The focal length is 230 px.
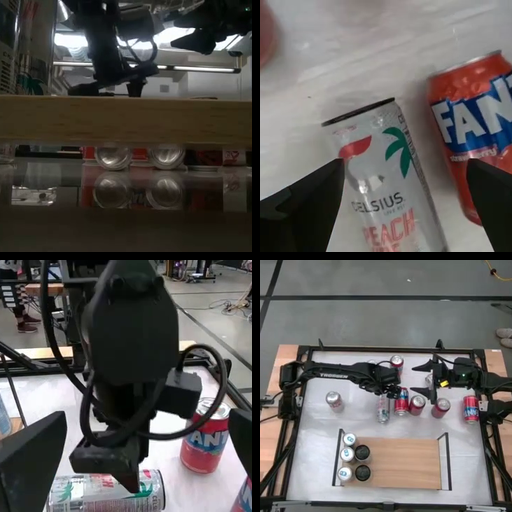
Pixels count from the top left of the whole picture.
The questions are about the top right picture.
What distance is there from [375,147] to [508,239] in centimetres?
7.9

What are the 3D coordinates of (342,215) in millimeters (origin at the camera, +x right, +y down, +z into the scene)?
(-38, 77, 193)

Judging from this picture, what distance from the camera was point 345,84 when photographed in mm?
186

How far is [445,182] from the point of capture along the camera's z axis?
0.207 metres

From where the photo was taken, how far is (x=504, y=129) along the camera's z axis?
14.1 centimetres

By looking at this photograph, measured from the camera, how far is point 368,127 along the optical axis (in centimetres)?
13.2

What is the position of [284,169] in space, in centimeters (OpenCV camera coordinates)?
(-8.2, 3.5, 18.2)

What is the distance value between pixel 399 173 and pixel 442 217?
4.01 inches

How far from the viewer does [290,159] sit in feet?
0.597

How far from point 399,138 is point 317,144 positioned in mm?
79

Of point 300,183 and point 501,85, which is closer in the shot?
point 300,183

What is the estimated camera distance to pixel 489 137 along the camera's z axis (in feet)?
0.468

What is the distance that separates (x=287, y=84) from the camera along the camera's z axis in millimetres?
177

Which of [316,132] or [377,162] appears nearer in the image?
[377,162]

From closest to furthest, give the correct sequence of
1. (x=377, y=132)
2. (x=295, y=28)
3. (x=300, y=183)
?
(x=300, y=183), (x=377, y=132), (x=295, y=28)

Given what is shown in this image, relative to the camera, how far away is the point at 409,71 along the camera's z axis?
0.195m

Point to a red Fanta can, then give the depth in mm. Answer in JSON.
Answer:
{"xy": [486, 140], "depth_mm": 143}
